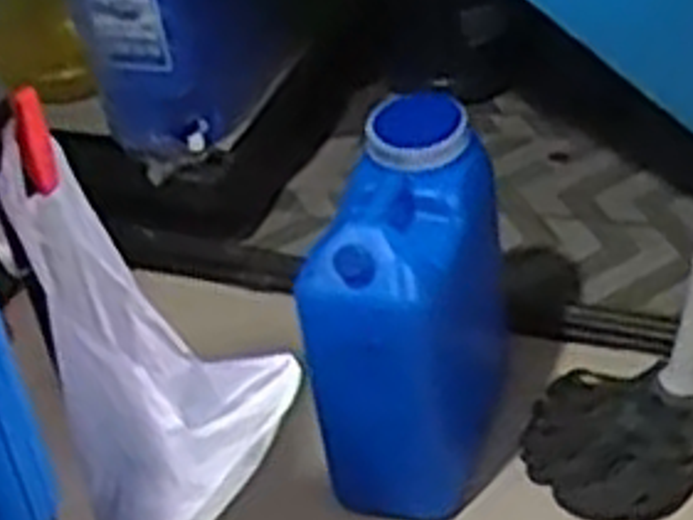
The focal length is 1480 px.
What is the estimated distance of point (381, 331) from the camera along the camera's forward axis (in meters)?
1.671

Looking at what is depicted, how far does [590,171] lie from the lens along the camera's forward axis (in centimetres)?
242.6

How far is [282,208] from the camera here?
7.910 feet

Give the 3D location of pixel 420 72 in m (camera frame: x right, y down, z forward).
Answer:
(0.130, -0.326, 2.584)

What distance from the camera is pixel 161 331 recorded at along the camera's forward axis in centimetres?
131.9

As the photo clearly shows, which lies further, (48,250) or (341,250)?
(341,250)

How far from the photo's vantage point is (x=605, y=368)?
6.554 ft

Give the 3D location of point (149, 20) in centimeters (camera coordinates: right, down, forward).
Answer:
(-28.3, -34.3, 215.3)

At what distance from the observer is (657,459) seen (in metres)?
1.838

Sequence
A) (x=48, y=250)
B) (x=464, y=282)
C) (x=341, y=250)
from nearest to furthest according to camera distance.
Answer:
(x=48, y=250) < (x=341, y=250) < (x=464, y=282)

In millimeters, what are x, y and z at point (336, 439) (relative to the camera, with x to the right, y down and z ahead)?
(-11, 213, 1742)

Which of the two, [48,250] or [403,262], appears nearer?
[48,250]

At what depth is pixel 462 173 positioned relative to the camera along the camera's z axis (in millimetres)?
1752

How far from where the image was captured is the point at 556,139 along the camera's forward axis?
249.6 centimetres

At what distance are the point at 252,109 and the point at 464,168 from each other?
0.638 m

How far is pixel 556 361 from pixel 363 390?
42.7cm

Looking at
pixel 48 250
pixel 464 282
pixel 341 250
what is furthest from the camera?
pixel 464 282

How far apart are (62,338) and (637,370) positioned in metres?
0.967

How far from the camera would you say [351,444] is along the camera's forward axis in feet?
5.711

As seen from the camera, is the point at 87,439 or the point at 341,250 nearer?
the point at 87,439

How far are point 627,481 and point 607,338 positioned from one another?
0.300 meters

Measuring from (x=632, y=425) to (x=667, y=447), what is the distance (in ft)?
0.183

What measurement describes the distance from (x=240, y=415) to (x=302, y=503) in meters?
0.488
